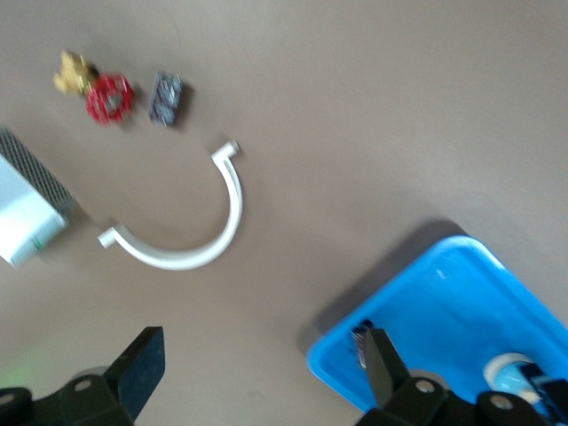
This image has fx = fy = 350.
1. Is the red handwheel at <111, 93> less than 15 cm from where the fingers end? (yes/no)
no
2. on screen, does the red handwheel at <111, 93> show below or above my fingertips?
above
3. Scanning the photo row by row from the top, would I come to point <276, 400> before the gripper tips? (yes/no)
no
